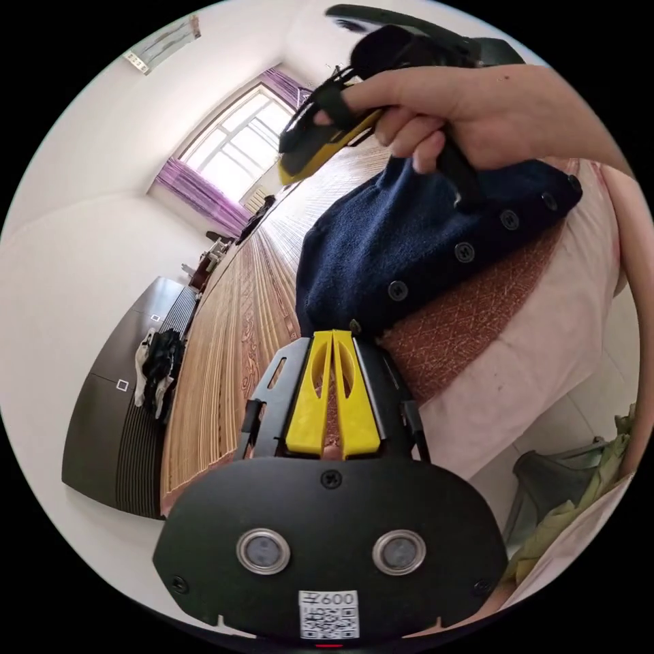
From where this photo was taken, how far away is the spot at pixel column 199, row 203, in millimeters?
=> 3157
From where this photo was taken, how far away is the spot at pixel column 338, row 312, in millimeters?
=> 206
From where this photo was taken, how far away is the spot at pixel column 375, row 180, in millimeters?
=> 315
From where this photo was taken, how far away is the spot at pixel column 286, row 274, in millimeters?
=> 436
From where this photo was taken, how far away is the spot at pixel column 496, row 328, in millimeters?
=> 125
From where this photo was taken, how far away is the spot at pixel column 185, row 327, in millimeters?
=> 1863
